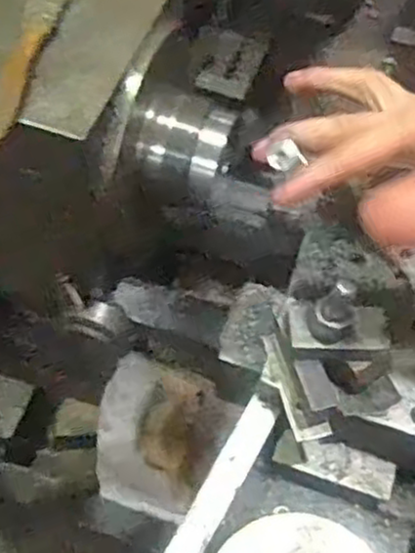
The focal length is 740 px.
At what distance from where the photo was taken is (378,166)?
34.8 centimetres

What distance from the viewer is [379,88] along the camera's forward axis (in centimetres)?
38.6

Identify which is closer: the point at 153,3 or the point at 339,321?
the point at 339,321

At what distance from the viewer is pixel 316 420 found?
1.374 feet

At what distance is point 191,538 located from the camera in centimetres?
40.6

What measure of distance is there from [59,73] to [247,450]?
0.789 ft

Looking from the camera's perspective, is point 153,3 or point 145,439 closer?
point 153,3

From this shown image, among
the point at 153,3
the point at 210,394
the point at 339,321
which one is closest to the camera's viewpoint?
the point at 339,321

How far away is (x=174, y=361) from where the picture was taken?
64.5 cm

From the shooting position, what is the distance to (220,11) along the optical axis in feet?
2.220

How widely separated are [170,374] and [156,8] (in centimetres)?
31.8

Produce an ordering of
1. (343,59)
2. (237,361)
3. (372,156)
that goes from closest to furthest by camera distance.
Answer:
(372,156), (237,361), (343,59)

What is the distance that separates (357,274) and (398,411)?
9.6cm

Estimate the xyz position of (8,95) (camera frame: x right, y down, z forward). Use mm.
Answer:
(-107, -97, 388)

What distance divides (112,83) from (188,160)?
0.076 m

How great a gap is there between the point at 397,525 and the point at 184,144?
0.265 meters

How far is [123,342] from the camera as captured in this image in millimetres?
544

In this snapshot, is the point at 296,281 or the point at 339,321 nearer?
the point at 339,321

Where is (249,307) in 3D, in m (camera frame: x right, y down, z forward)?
(0.029, 0.021, 0.516)

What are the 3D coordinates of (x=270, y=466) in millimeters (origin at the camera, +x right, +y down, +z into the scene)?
(39, 115, 456)

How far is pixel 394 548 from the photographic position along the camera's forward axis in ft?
1.464

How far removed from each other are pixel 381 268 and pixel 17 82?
25.1 centimetres

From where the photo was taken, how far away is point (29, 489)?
1248mm
